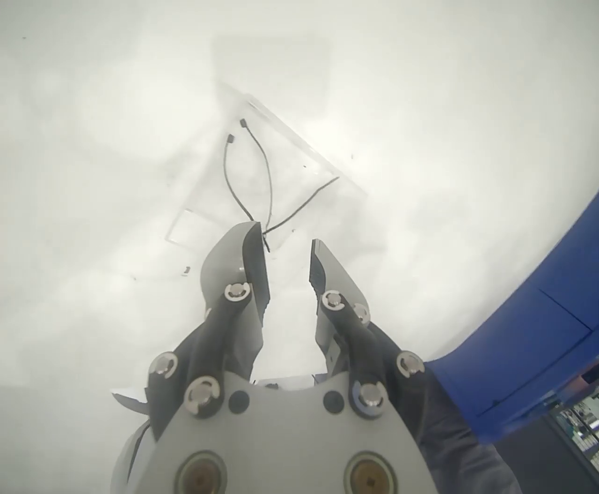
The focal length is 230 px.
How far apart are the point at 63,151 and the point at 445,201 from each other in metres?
0.311

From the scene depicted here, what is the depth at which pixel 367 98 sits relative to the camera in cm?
15.2

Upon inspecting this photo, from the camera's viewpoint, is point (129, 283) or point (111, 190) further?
point (129, 283)

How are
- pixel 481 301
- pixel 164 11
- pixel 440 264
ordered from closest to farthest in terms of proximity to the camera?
pixel 164 11 → pixel 440 264 → pixel 481 301

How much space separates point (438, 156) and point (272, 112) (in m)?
0.147

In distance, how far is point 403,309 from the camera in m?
0.313

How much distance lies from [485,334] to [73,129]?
673 mm

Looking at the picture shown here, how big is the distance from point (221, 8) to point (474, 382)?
69.1cm

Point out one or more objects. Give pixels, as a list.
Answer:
- zip ties [270, 184]

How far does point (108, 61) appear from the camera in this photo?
0.112 metres

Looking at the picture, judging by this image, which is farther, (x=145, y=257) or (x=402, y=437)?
(x=145, y=257)

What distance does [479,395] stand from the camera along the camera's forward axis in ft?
1.442

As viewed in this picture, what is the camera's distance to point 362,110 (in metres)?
0.155

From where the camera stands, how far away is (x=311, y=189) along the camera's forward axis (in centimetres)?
18.1

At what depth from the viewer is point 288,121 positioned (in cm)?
15.0

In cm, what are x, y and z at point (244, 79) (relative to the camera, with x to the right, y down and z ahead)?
(-2.8, -10.1, 13.1)

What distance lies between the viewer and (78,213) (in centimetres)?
15.1

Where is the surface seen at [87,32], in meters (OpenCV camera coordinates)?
(-0.107, -0.112, 0.102)
